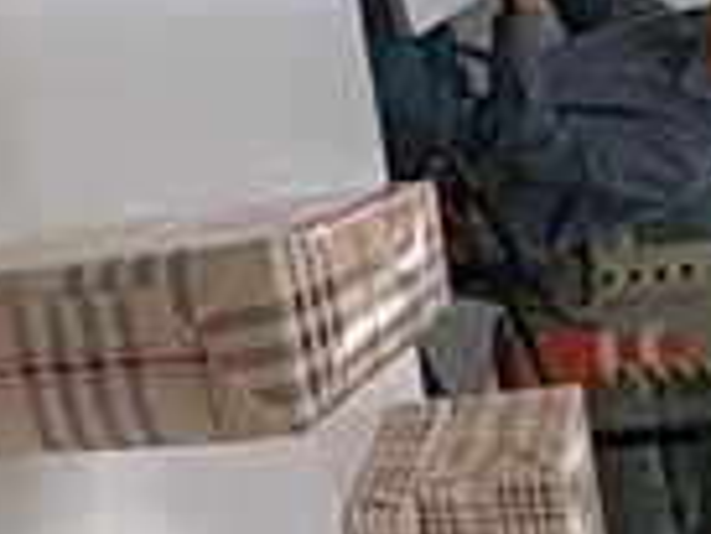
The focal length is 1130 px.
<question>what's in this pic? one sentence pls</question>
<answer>Two plaid-wrapped boxes by a white surface, with a dark, cluttered background on the right.</answer>
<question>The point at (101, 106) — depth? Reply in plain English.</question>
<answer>Its depth is about 12.8 inches.</answer>
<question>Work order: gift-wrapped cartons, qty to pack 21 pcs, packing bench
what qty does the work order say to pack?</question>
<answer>The work order says to pack 21 pcs.</answer>
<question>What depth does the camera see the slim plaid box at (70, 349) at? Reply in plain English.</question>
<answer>It's roughly 6.7 inches from the lens.</answer>
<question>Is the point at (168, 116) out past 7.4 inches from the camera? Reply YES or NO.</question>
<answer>YES.</answer>
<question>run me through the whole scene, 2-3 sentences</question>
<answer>Two boxes in plaid wrapping are in the foreground, a longer one at the left and another at the bottom. A plain white surface fills much of the left side. The right side is a blurry, cluttered background with dark blue-grey material and a patch of orange-red.</answer>
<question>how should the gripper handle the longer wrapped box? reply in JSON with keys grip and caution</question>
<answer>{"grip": "close on two opposite sides with light, even force", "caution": "the wrapping looks glossy, so it may slip or tear if squeezed or dragged"}</answer>
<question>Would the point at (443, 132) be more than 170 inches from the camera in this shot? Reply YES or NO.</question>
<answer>NO.</answer>
